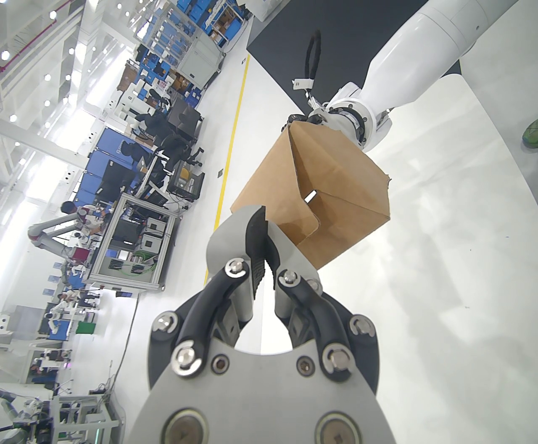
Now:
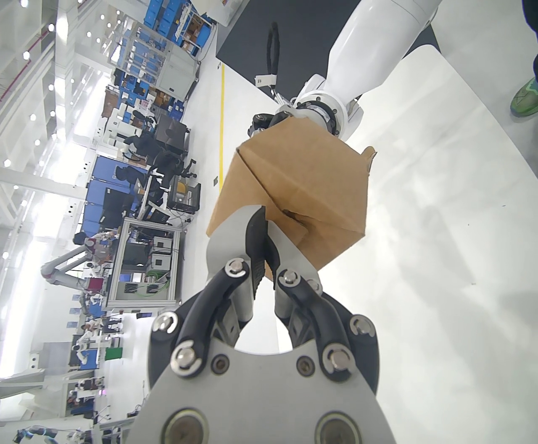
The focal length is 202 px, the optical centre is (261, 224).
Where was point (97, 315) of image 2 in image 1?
[76, 287]
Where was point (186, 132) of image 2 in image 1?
[199, 120]
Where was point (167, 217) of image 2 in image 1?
[165, 200]
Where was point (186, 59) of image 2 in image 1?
[212, 48]
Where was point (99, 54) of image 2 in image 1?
[126, 27]
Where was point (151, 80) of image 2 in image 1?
[174, 63]
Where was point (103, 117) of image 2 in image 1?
[118, 90]
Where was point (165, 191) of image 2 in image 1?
[168, 175]
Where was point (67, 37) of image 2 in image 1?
[97, 5]
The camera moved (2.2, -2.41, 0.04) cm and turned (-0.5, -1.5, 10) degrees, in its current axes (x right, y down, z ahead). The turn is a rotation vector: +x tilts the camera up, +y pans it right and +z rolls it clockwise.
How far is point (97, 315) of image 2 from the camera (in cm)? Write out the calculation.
Match in image 1: (76, 287)
Lens distortion: too large to triangulate
Depth ≈ 576.4 cm
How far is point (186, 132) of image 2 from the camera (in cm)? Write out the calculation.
Match in image 1: (199, 120)
Lens distortion: small
Corrected for the turn = (199, 120) rotated by (0.5, 1.5, -10) degrees = (187, 131)
Parallax in x = 187 - 186 = 1 px, too small to triangulate
Depth ≈ 436.7 cm
